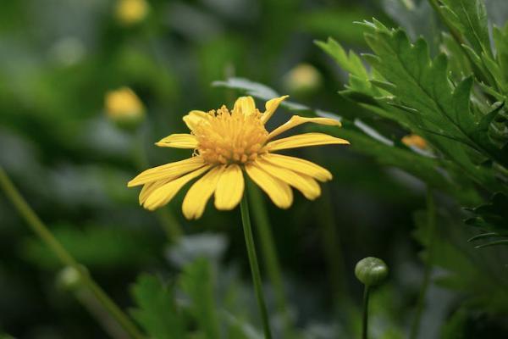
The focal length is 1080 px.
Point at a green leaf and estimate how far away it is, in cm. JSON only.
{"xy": [430, 97], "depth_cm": 22.8}
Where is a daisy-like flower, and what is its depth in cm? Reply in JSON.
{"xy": [236, 158], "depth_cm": 23.7}
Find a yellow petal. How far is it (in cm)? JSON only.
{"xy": [305, 141], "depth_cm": 23.1}
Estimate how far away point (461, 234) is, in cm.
28.0
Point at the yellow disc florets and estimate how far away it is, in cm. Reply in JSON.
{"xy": [231, 136], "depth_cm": 24.1}
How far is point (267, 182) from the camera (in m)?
0.22
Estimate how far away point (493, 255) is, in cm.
27.7
